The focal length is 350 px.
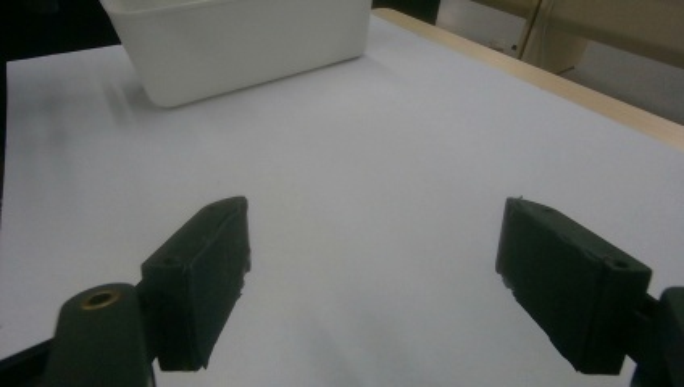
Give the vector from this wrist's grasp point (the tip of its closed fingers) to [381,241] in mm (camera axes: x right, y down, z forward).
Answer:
(18, 25, 122)

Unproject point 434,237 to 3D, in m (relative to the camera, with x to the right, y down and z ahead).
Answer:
(0.063, 0.030, 0.236)

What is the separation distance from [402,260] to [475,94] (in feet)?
0.797

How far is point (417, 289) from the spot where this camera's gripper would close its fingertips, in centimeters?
11.4

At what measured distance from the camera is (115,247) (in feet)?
0.750

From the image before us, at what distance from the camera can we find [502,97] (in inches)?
14.87

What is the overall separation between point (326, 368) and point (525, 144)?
0.259 m

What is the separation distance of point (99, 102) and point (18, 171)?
0.361ft

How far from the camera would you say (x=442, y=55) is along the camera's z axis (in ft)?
1.492

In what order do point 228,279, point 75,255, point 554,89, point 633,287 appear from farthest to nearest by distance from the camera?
point 554,89 > point 75,255 > point 228,279 > point 633,287

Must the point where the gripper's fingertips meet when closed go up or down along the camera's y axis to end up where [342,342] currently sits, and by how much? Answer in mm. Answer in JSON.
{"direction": "down", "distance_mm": 72}

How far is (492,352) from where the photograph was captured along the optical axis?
18.1 cm

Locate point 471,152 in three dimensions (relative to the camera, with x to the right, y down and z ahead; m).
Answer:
(0.114, -0.036, 0.306)

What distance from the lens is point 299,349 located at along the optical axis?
0.600 feet

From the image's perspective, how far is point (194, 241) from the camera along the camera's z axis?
0.074m

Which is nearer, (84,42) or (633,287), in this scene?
(633,287)

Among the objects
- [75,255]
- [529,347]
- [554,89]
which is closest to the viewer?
[529,347]

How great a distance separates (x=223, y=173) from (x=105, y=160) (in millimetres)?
103

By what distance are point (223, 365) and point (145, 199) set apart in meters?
0.147

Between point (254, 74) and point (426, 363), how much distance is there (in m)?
0.319

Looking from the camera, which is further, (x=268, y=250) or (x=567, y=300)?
(x=268, y=250)

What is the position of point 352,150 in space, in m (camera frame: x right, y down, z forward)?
(0.010, -0.037, 0.306)

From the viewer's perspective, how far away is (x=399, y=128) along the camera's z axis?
0.333 m

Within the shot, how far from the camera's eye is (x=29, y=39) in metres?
0.503

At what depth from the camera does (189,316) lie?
0.067 meters

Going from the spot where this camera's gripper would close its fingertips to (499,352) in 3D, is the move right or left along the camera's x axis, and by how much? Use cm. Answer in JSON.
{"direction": "right", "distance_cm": 7.3}
